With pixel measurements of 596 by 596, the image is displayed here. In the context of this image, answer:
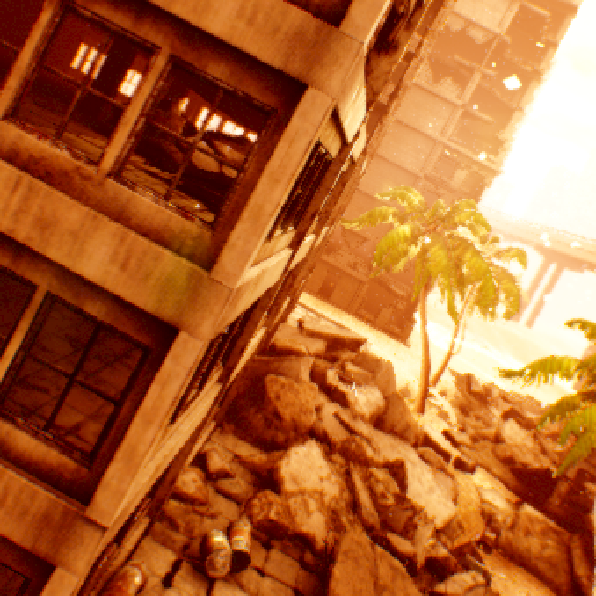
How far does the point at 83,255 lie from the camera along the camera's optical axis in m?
6.41

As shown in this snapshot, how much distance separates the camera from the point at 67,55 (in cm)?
2605

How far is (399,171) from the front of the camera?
42.7 metres

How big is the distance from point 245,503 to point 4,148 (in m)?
10.9

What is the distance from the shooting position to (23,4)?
21.7 metres

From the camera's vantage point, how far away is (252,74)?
5958 mm

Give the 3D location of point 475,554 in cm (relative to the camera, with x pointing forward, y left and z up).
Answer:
(1794, -542, -753)

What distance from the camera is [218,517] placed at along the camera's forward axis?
45.9 feet

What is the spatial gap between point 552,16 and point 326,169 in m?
46.6

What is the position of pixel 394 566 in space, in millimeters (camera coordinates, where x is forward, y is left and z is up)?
(13607, -2244, -5895)

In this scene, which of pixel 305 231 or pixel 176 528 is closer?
pixel 305 231

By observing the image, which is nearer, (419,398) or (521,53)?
(419,398)

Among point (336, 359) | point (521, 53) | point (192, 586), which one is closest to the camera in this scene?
point (192, 586)

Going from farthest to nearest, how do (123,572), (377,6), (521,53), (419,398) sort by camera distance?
1. (521,53)
2. (419,398)
3. (123,572)
4. (377,6)

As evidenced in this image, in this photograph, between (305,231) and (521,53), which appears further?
(521,53)

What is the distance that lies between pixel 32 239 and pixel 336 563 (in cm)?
967

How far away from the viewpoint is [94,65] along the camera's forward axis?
20.5 feet

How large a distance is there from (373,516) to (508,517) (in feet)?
27.6

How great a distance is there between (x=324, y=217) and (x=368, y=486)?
7.89 m

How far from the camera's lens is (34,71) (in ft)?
20.7

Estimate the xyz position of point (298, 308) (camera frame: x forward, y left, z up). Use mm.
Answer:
(35875, -119, -424)

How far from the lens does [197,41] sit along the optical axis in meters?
5.97

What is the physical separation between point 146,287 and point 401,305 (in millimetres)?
39406
